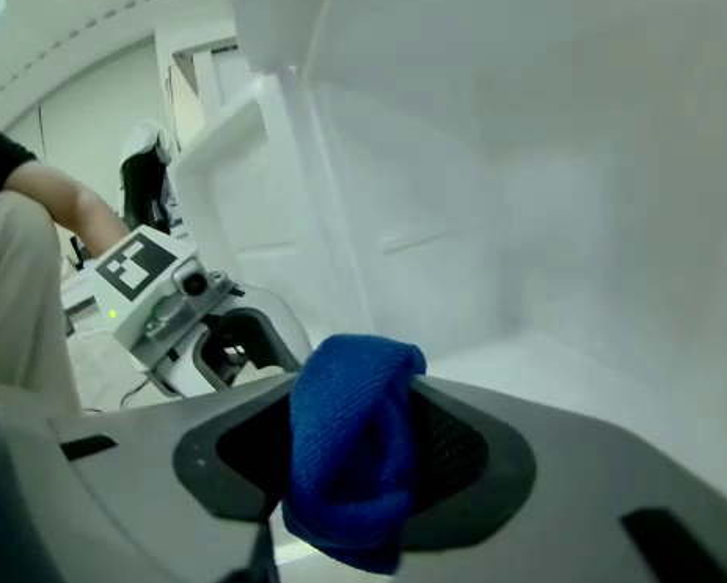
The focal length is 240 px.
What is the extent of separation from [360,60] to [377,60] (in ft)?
0.049

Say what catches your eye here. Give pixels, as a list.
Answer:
- white inner walls (599, 178)

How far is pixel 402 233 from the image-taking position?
203mm

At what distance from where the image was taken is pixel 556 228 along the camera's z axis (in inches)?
7.05

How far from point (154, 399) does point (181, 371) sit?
448mm

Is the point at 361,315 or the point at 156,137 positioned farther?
the point at 156,137

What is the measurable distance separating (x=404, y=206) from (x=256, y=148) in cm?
18.3

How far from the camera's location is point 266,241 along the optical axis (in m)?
0.298

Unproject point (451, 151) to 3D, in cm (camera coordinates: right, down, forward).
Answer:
(8.2, -12.5, 18.7)

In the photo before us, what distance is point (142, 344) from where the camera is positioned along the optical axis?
0.135 m

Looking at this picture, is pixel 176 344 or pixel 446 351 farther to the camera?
pixel 446 351

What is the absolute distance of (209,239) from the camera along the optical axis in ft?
1.131

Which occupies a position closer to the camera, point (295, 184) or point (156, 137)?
point (295, 184)

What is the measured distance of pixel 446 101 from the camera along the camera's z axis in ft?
0.545

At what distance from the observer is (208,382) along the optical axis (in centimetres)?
13.3

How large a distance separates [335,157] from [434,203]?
0.316 feet

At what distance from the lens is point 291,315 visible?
17.9 centimetres

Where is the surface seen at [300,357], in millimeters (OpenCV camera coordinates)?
(-43, 46, 159)
